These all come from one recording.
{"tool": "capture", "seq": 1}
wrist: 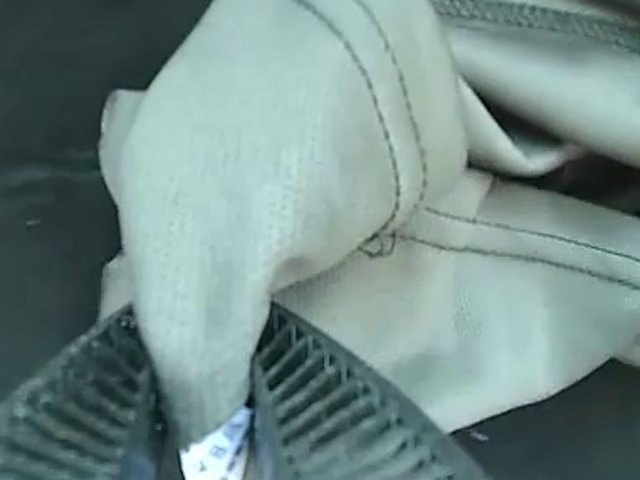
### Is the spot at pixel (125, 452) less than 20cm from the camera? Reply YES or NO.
YES

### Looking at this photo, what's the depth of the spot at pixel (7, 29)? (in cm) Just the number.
22.9

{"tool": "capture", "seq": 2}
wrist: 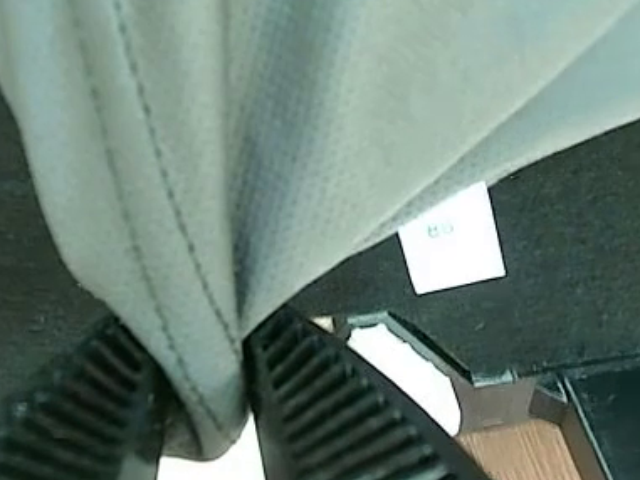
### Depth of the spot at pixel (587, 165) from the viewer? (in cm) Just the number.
18.8

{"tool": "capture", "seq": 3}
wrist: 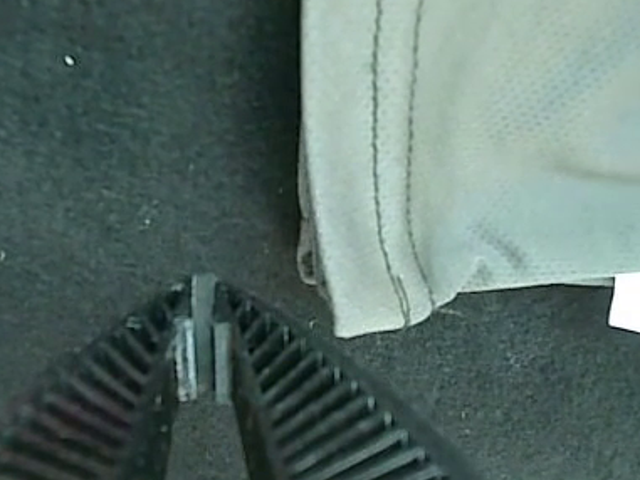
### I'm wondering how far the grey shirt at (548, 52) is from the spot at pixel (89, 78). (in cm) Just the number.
8.5

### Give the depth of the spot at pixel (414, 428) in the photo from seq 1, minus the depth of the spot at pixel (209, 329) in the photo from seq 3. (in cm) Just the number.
-2.4

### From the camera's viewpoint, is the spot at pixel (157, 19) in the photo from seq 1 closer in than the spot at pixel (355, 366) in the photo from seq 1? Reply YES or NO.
NO

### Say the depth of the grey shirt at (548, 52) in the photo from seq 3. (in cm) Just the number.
13.7

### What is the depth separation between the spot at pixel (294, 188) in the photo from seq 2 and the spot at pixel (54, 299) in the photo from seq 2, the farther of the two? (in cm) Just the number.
4.8

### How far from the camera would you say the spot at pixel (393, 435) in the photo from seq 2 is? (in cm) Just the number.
11.3

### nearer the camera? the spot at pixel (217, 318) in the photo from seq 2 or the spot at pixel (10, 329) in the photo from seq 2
spot at pixel (217, 318) in the photo from seq 2

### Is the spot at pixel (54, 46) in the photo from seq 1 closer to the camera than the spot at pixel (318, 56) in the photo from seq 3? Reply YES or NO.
NO

